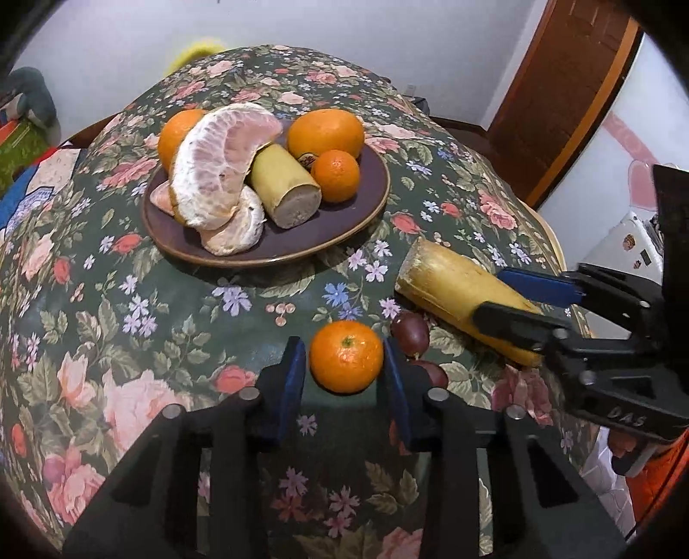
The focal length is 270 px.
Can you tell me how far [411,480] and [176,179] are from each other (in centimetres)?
19.3

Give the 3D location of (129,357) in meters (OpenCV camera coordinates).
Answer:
(-0.115, 0.043, 0.101)

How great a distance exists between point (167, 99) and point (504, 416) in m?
0.560

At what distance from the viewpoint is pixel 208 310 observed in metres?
0.130

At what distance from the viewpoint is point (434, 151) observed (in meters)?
0.277

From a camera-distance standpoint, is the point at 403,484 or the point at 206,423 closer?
the point at 206,423

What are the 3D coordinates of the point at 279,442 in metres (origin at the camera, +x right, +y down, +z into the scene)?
(-0.019, 0.047, 0.064)

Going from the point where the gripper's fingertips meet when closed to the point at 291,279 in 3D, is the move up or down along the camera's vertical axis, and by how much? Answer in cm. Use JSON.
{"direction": "up", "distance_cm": 3.3}

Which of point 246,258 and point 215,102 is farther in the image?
point 215,102

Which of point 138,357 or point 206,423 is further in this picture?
point 138,357

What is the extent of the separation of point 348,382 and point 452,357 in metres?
0.068

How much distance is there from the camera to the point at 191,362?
0.111 m

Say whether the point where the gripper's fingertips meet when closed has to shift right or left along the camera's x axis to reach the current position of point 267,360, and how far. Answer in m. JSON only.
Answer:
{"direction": "left", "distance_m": 0.038}

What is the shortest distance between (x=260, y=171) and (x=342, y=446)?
16.0 centimetres

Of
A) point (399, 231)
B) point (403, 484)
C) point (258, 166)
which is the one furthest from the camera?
point (399, 231)

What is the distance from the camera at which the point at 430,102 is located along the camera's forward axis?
5.011 feet

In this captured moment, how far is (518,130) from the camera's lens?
1468 mm

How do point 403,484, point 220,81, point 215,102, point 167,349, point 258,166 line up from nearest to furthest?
point 403,484
point 167,349
point 258,166
point 215,102
point 220,81

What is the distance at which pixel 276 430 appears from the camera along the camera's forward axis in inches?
2.55

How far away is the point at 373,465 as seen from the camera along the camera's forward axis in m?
0.095

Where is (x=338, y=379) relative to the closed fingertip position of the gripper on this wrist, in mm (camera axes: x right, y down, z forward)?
(-3, 7, -28)

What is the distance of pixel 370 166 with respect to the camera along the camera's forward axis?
0.655 feet

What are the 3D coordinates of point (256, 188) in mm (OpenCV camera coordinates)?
(-56, -55, 153)

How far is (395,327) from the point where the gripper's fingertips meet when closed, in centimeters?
2.8

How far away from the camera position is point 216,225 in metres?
0.130

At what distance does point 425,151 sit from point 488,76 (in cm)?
202.7

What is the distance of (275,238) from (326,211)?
4.1 centimetres
